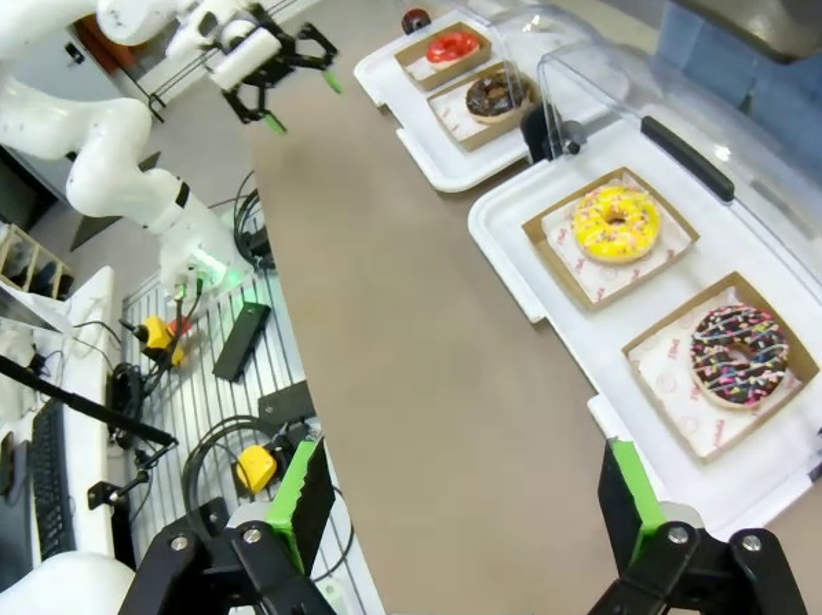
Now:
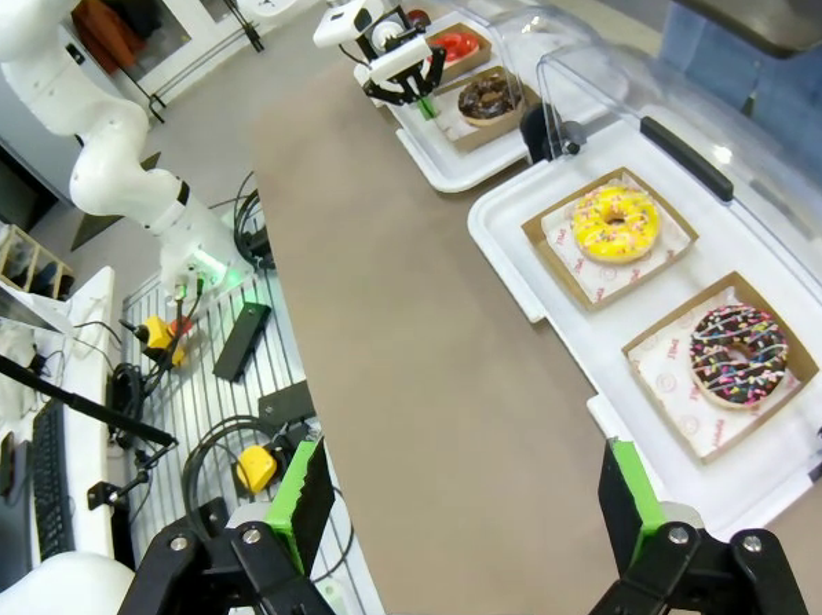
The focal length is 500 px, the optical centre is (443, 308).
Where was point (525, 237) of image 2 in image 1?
[525, 237]
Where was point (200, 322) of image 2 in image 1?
[199, 322]
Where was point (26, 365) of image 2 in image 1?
[26, 364]
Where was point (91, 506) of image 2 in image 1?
[91, 506]
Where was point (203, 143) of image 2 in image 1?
[202, 143]
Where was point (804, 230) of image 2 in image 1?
[805, 229]
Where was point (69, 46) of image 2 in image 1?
[68, 45]
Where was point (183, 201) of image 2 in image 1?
[182, 202]
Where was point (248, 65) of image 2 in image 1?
hidden
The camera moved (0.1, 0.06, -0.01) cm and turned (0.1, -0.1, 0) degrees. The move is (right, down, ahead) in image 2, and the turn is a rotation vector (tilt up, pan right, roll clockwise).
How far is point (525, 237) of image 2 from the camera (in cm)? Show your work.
Same point in image 1: (525, 237)
Lens distortion: small
With the camera's turn undone = (525, 237) rotated by (-0.1, 0.1, 0) degrees = (526, 238)
Disparity in x = 526 − 525 = 1 px, too small to triangulate
Depth ≈ 56.0 cm
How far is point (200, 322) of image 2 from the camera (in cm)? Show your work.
Same point in image 1: (199, 322)
Lens distortion: too large to triangulate
Depth ≈ 91.8 cm
